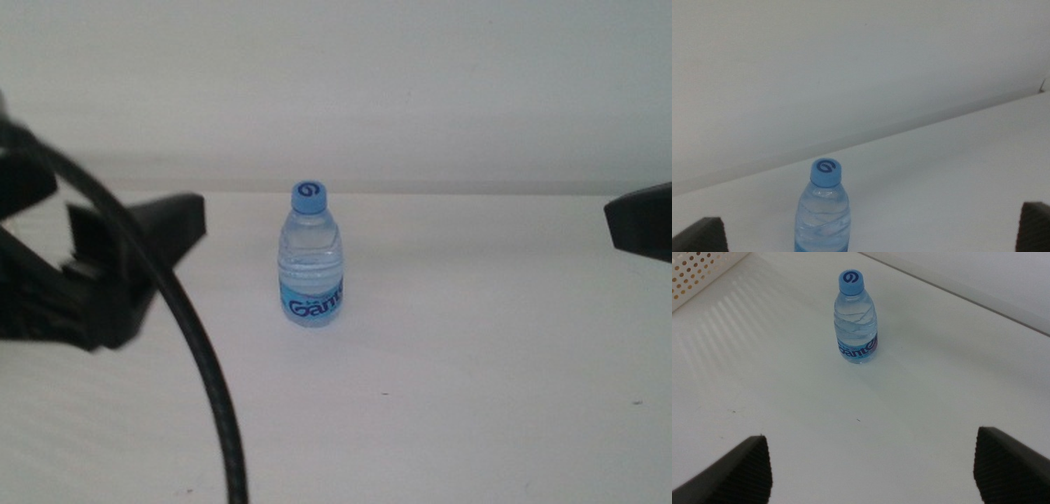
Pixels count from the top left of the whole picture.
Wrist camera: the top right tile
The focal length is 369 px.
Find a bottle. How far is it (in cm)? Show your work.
Position in the image: (822, 220)
Edge pixels: (795, 218), (850, 218)
Span in pixels = 850 − 795 = 55 px
Physical span ≈ 6.1 cm
Distance = focal length × physical span ÷ span in pixels = 369 × 6.1 ÷ 55 = 40.9 cm
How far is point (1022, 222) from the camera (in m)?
0.115
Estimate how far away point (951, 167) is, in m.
0.641
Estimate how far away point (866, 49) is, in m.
0.624
